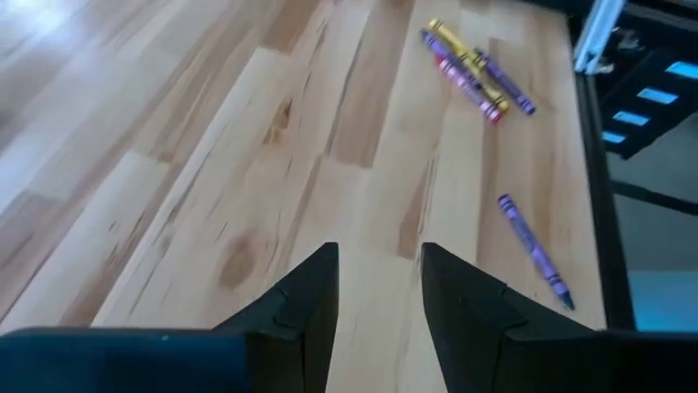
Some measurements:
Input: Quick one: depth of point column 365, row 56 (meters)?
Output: 0.343 m from the camera.
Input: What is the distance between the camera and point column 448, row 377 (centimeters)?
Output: Estimated at 8.3 cm.
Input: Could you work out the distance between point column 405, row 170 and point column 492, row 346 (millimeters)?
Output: 224 mm
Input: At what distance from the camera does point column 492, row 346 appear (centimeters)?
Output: Close to 6.3 cm.
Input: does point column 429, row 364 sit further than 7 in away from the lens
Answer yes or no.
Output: yes
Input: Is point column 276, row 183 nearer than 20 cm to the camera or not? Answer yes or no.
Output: no
